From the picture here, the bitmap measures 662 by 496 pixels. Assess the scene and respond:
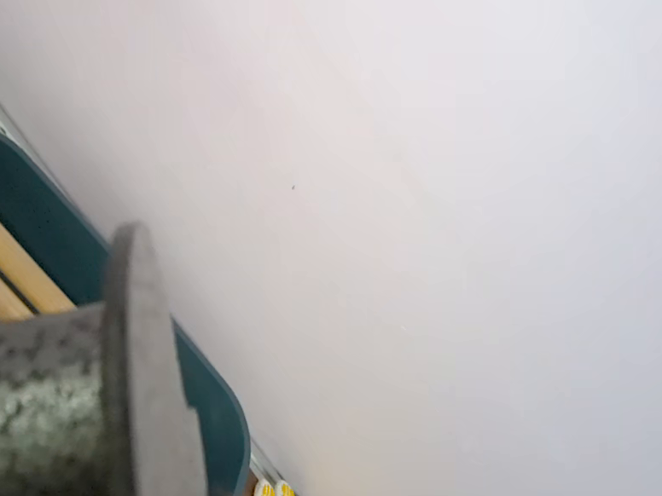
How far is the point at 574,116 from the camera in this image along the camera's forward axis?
0.431 m

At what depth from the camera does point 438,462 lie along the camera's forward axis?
55.2cm

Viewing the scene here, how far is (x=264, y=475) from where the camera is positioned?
0.594 m

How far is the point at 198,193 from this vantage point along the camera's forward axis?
0.511 m

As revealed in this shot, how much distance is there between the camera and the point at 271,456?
59.6cm

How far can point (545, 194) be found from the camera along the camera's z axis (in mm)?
453

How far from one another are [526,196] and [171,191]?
0.285 m

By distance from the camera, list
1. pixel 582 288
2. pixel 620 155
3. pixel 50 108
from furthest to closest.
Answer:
pixel 50 108, pixel 582 288, pixel 620 155

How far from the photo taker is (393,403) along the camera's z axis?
542 millimetres

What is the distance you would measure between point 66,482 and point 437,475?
0.529 meters

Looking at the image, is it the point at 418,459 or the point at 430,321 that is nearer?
the point at 430,321

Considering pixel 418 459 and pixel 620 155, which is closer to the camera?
pixel 620 155

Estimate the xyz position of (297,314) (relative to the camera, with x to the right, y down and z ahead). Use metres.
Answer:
(-0.034, 0.055, 0.532)

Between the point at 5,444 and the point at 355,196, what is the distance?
42.7 centimetres

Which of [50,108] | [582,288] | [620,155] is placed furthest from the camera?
[50,108]

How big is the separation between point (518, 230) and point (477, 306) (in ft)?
0.212

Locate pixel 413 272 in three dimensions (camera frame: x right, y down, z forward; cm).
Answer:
(5.9, 1.7, 49.4)

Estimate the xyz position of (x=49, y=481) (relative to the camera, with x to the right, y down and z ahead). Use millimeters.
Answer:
(-34, 27, 64)

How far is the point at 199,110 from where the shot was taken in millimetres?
483

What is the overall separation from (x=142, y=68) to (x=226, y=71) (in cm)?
8.1

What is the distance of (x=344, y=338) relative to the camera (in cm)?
53.0

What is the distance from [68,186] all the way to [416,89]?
13.43 inches

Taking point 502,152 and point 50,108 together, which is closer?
point 502,152
